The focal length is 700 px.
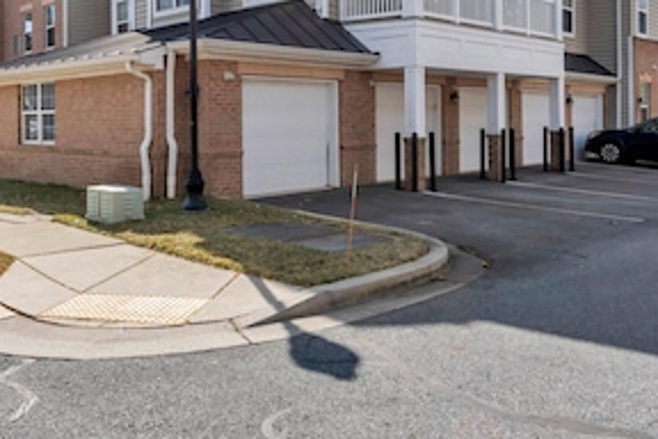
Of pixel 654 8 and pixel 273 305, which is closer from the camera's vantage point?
pixel 273 305

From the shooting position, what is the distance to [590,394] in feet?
14.9

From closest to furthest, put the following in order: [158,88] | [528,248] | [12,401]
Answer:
1. [12,401]
2. [528,248]
3. [158,88]

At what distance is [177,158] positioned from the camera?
12438mm

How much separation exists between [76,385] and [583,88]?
894 inches

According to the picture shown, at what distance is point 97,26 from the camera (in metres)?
25.5

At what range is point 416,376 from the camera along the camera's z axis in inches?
193

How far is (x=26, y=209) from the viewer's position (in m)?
12.0

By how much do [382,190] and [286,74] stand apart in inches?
123

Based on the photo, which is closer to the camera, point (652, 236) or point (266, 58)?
point (652, 236)

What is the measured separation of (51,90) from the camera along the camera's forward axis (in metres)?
15.9

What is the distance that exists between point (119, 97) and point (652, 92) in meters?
21.0

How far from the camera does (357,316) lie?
20.6 ft

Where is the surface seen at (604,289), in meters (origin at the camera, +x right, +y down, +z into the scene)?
(2.70, 0.65, 7.04)

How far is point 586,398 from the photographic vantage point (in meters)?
4.47

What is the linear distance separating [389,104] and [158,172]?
18.6ft

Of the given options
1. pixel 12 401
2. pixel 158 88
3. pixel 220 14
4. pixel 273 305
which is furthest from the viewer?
pixel 220 14

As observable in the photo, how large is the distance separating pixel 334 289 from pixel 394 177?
9322mm

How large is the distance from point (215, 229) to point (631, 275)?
16.8 feet

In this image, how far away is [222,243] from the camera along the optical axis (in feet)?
28.3

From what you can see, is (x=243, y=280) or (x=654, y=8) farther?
(x=654, y=8)

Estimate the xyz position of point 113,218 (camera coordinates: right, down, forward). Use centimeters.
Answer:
(-305, -6, 1011)

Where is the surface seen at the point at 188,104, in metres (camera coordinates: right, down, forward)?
(-2.49, -2.08, 12.38)
